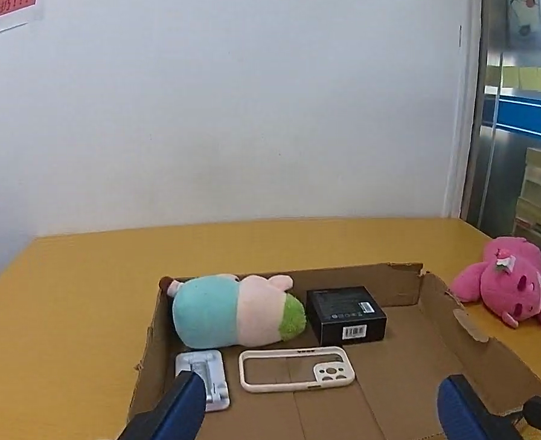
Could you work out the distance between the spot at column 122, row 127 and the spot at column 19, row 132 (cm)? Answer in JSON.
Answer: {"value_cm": 33.2}
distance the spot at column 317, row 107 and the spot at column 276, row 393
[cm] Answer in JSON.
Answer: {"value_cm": 77.6}
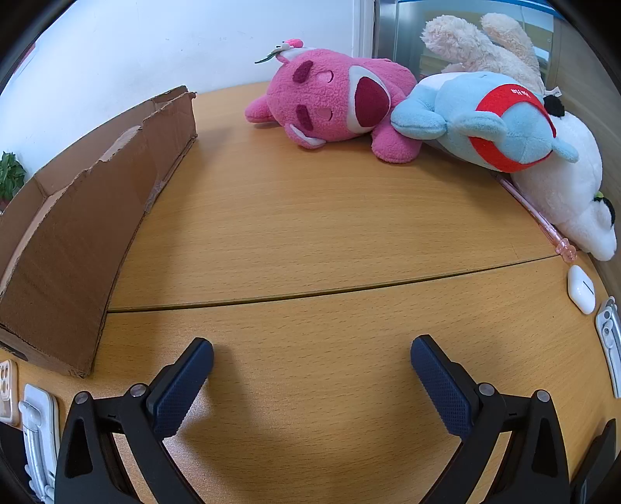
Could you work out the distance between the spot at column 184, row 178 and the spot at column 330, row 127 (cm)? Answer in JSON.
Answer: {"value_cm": 15.9}
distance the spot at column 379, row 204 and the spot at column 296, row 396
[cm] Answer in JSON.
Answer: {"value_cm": 14.7}
